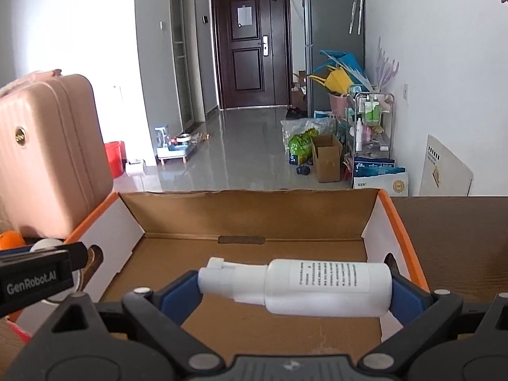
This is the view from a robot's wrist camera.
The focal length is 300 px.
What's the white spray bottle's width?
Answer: 2.5 centimetres.
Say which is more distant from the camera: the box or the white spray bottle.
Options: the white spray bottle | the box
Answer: the box
